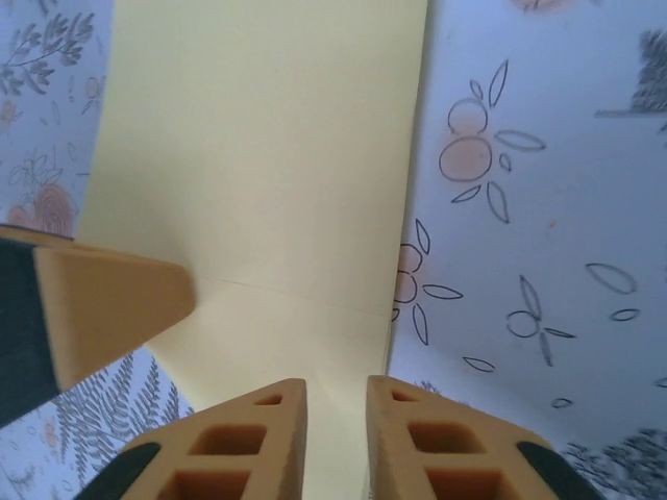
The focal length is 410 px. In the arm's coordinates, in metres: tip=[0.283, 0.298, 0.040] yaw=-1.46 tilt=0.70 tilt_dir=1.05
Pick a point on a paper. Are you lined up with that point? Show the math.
Paper: pixel (253, 153)
Going straight down, the gripper lands at: (389, 365)
Offset right in the image ≈ -0.047 m
Offset up in the image ≈ 0.063 m
Image right, in the arm's axes = (cos(yaw), sin(yaw)) = (cos(-1.46), sin(-1.46)) = (0.111, -0.994)
Image up, in the arm's axes = (-sin(yaw), cos(yaw)) = (0.994, 0.111)
Move = offset right × image right + offset up × image up = -0.047 × (0.111, -0.994) + 0.063 × (0.994, 0.111) = (0.057, 0.054) m
New position = tip + move = (0.283, 0.298) + (0.057, 0.054) = (0.340, 0.352) m
Distance to move = √(0.057² + 0.054²) = 0.079 m
Lined up (within 0.02 m)? 0.079 ≥ 0.02, so no
